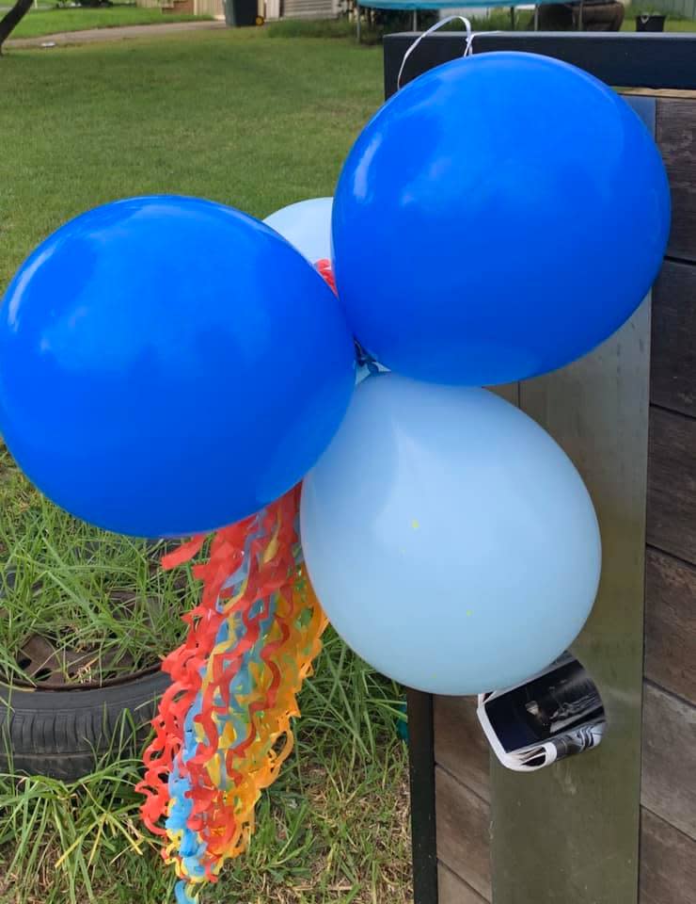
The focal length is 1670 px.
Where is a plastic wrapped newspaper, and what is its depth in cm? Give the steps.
Pixel: (544, 717)
Edge pixels: (488, 740), (598, 693)
Size in the image = √((598 - 488)² + (740 - 693)²) = 120 px
Real size ≈ 11.1 cm
Depth = focal length × real size / size in the image = 1670 × 11.1 / 120 = 154.5 cm
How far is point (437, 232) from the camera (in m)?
1.171
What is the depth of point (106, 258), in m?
1.183
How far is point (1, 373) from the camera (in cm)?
121.6
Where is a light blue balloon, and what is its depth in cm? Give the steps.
Pixel: (448, 538)
Edge pixels: (357, 388), (532, 673)
Size in the image = √((532 - 357)² + (673 - 388)²) = 334 px
Real size ≈ 25.7 cm
Depth = focal length × real size / size in the image = 1670 × 25.7 / 334 = 128.5 cm
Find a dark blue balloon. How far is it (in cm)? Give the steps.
Pixel: (497, 219)
Edge pixels: (355, 335), (632, 112)
Size in the image = √((632 - 355)² + (335 - 112)²) = 356 px
Real size ≈ 25.3 cm
Depth = focal length × real size / size in the image = 1670 × 25.3 / 356 = 118.7 cm
